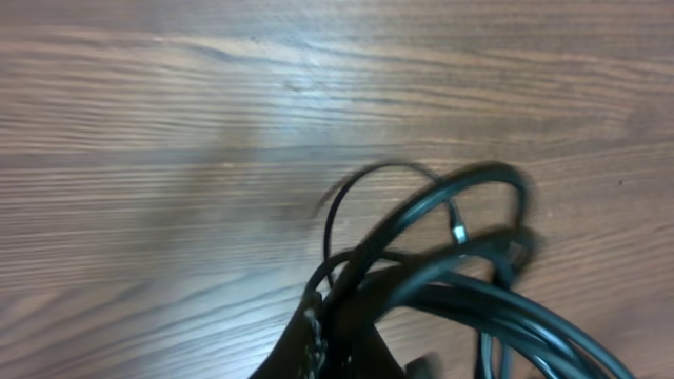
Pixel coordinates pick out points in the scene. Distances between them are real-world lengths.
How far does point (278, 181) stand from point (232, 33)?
0.340ft

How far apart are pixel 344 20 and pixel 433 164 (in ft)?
0.420

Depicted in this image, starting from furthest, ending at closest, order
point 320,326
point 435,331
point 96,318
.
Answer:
point 435,331 → point 96,318 → point 320,326

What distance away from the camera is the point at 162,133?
0.735 ft

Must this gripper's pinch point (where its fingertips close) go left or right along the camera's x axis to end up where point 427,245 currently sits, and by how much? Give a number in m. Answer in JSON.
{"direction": "right", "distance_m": 0.076}

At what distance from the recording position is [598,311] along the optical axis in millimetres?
353

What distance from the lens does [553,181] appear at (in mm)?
310

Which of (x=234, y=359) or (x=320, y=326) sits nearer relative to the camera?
(x=320, y=326)

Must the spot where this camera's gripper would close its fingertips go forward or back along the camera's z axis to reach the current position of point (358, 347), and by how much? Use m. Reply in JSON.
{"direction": "back", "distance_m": 0.032}

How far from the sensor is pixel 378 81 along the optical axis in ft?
0.833

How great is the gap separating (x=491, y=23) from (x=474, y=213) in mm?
154

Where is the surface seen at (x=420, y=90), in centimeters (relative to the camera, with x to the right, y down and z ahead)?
(6.3, -7.7, 26.3)

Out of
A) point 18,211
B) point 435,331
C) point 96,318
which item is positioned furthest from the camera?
point 435,331

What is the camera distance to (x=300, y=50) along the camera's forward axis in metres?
0.236

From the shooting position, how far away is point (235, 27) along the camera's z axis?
22.4 centimetres

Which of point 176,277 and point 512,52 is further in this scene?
point 512,52

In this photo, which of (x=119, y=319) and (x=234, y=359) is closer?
(x=119, y=319)

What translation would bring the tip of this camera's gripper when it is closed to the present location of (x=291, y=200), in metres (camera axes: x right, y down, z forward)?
(-0.034, -0.026, 0.158)

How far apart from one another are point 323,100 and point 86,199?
0.558 feet

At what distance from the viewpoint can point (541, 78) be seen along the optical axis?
288 millimetres

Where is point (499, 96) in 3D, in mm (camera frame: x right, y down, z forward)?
(133, -77, 281)

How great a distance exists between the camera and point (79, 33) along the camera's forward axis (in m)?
0.204

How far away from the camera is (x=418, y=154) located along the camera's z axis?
0.893 ft

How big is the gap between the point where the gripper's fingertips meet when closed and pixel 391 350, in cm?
23.4

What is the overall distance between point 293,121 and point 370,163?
66 mm

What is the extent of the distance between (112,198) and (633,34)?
446 mm

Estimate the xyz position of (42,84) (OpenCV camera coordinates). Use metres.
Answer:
(-0.178, -0.063, 0.204)
